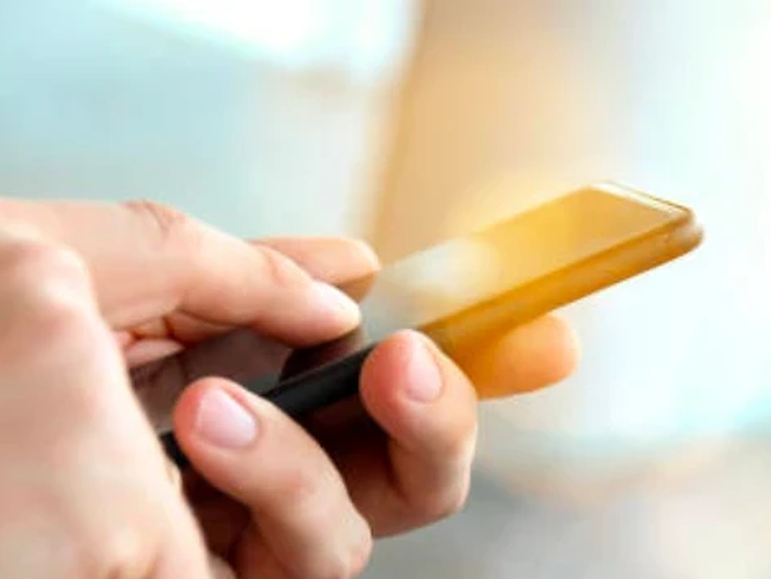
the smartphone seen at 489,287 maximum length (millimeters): 155
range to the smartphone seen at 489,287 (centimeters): 68
